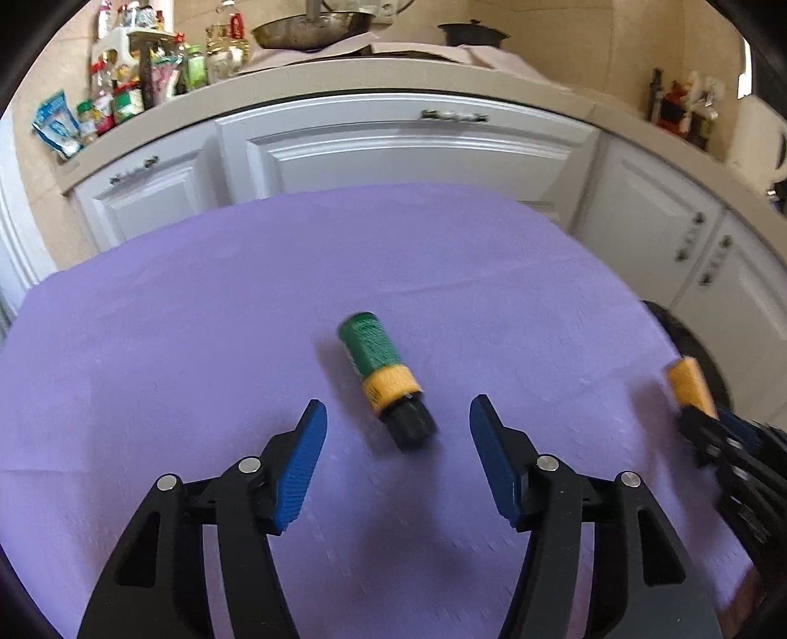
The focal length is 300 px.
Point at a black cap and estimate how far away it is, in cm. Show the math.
Pixel: (408, 420)
Edges: (390, 434), (429, 413)
Span in the image = √((429 - 390)² + (434 - 413)²) = 44 px
Physical span ≈ 1.8 cm
Depth = focal length · physical span / span in the image = 300 · 1.8 / 44 = 12.3 cm
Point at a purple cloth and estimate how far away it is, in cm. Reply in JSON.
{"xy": [187, 344], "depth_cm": 16.0}
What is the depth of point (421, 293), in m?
0.194
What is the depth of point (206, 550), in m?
0.085
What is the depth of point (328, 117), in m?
0.375
